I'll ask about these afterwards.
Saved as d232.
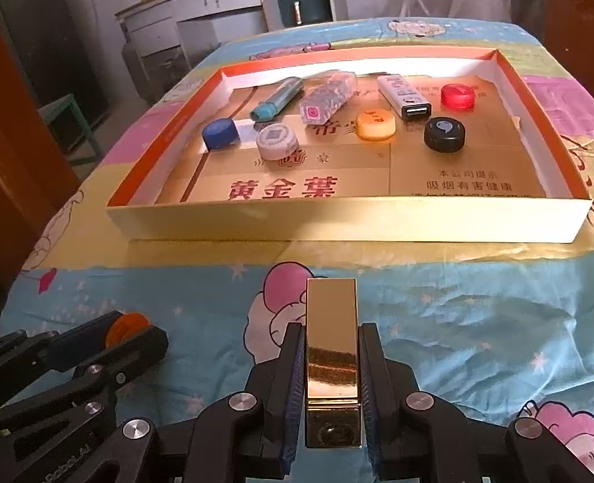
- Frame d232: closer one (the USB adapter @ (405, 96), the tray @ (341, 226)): the tray
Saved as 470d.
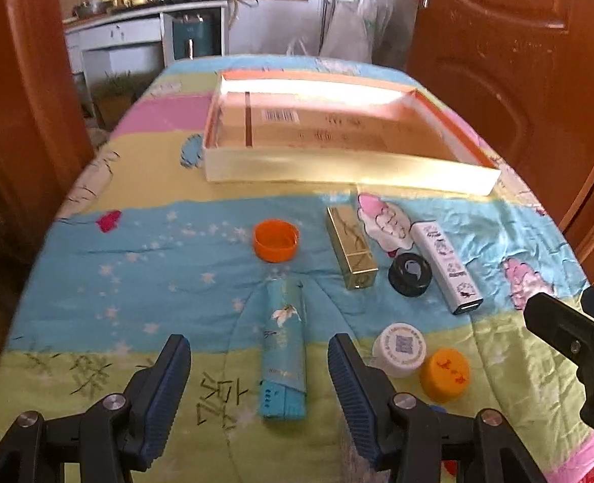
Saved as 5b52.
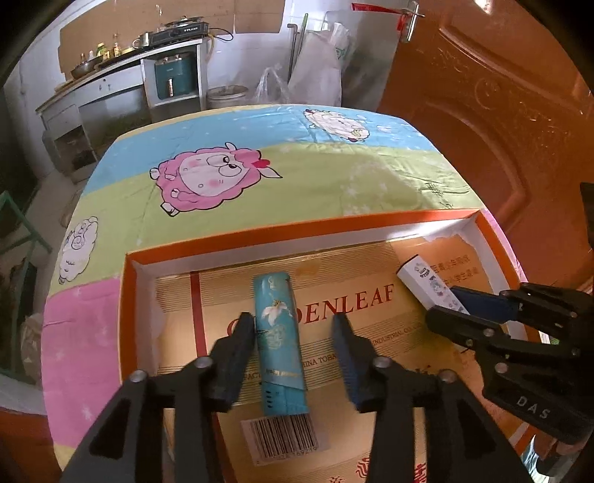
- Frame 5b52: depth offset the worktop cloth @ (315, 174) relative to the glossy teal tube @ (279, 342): 0.10 meters
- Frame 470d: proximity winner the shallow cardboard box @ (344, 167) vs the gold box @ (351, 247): the gold box
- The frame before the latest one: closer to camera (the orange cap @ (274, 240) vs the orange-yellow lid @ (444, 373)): the orange-yellow lid
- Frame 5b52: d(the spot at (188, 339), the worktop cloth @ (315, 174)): 0.18 meters
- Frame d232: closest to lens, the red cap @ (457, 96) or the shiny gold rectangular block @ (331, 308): the shiny gold rectangular block
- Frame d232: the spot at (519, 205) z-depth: 0.14 meters
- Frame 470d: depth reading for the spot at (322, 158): 0.25 meters
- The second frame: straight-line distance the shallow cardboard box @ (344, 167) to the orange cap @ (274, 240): 0.10 meters
